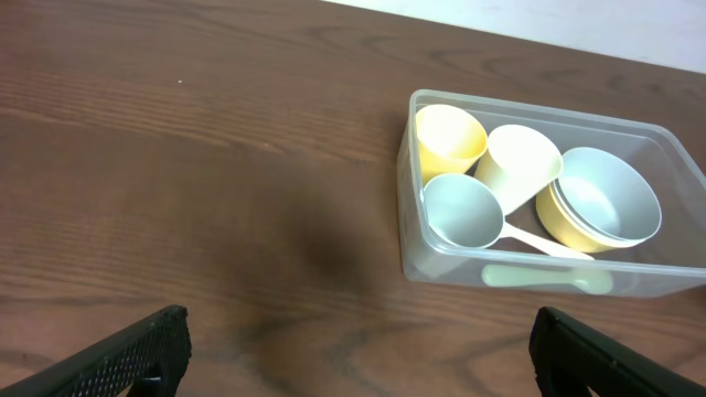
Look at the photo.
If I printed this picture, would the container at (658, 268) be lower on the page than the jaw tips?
No

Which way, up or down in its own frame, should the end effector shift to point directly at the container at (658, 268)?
Down

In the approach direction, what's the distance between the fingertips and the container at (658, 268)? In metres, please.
0.172 m

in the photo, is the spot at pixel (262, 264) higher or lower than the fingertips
Higher

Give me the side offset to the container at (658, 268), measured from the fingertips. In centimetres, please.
Right 25.5 cm

